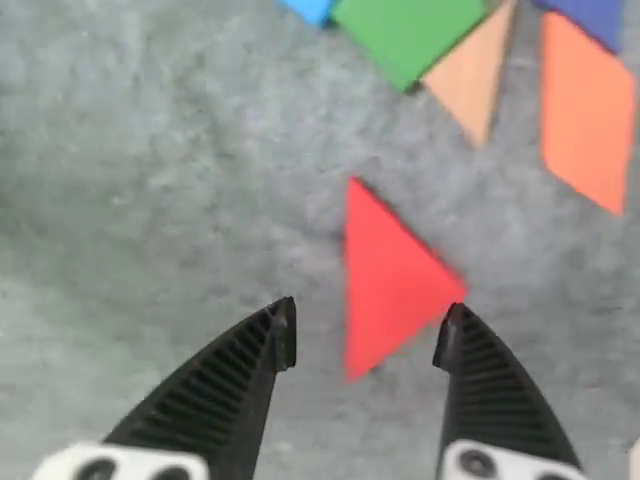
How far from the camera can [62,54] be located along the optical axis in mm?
158

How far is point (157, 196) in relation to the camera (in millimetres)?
182

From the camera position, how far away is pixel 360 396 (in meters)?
0.230

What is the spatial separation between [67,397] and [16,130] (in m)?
0.137

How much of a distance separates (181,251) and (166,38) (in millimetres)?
83

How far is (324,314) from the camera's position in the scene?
0.682 feet

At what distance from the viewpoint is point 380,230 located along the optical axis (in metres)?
0.183

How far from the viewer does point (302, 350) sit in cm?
21.7

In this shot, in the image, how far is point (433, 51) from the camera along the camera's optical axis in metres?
0.150

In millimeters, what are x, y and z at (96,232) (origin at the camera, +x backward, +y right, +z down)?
(-189, -91, -1)

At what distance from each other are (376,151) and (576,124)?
0.236 feet

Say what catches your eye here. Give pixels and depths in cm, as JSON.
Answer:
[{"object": "red triangle", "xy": [395, 275], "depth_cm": 19.2}]

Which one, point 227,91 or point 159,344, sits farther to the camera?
point 159,344

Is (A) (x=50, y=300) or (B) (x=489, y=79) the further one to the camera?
(A) (x=50, y=300)

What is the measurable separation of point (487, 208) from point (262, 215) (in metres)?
0.091

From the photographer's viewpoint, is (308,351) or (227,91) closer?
(227,91)

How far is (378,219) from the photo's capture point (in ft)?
0.592

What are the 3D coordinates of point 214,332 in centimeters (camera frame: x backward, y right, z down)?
(-21.3, -4.7, 4.5)
